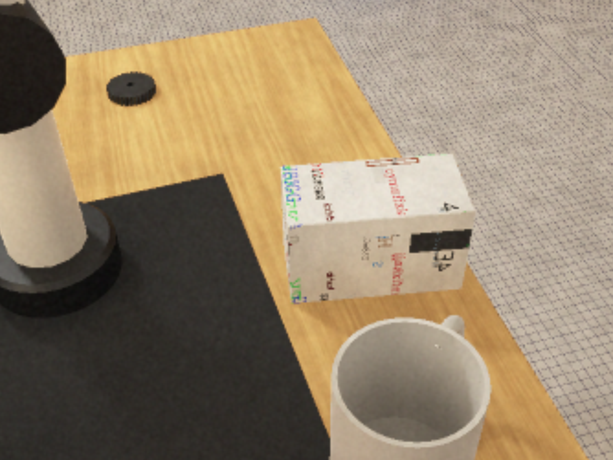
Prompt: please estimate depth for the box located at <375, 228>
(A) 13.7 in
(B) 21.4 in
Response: B

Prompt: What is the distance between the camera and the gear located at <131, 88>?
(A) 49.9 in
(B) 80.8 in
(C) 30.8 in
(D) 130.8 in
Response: C

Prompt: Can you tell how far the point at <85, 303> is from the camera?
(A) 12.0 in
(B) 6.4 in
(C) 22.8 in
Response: C

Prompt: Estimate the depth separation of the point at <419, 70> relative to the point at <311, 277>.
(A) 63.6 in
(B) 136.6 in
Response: A

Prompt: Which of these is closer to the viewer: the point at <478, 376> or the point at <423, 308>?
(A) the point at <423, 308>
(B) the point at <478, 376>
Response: B

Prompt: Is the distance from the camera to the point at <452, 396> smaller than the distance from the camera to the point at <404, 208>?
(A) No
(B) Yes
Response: B

